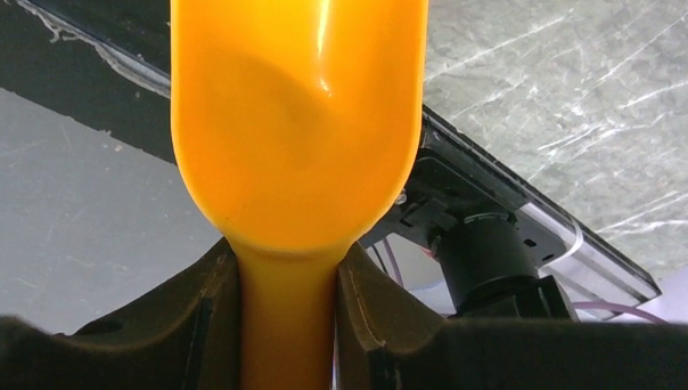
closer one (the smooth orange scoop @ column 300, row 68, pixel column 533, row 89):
smooth orange scoop @ column 300, row 68
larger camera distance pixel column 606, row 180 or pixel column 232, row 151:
pixel column 606, row 180
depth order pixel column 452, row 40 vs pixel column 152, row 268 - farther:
pixel column 152, row 268
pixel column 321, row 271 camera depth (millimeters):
115
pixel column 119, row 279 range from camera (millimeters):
385
